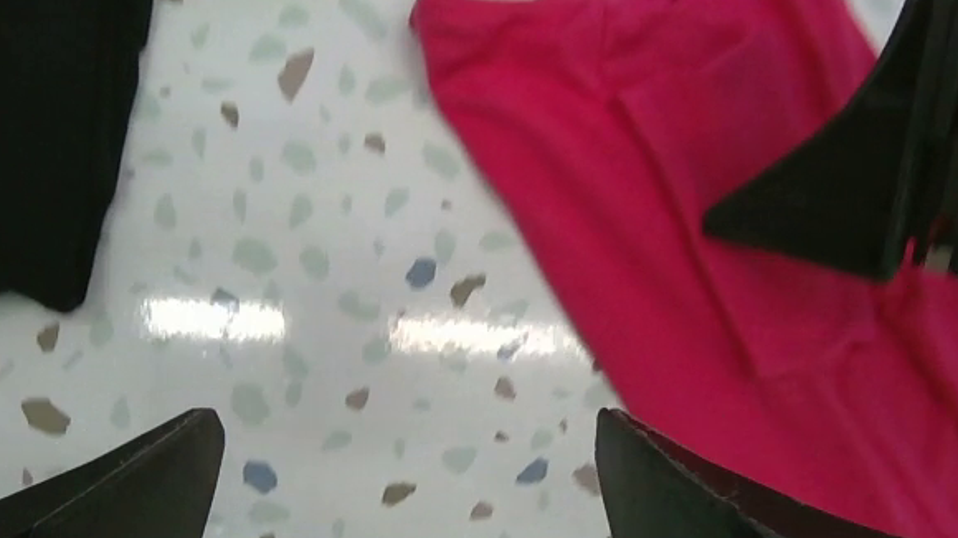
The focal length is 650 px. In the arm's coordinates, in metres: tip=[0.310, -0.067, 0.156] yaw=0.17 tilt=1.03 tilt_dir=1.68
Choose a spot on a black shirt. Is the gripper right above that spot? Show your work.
Black shirt: at (2, 99)
Where the gripper would land: (383, 429)
Offset right in the picture ≈ -0.160 m
Offset up in the picture ≈ 0.131 m
Picture right, in the arm's axes = (cos(yaw), sin(yaw)) = (cos(0.17), sin(0.17)) = (0.986, 0.169)
Picture up, in the arm's axes = (-sin(yaw), cos(yaw)) = (-0.169, 0.986)
Move = offset right × picture right + offset up × picture up = -0.160 × (0.986, 0.169) + 0.131 × (-0.169, 0.986) = (-0.180, 0.102) m
Target = tip + move = (0.310, -0.067) + (-0.180, 0.102) = (0.130, 0.035) m
Length of the move = √((-0.180)² + 0.102²) = 0.207 m
Lined up (within 0.02 m)? 0.207 ≥ 0.02, so no
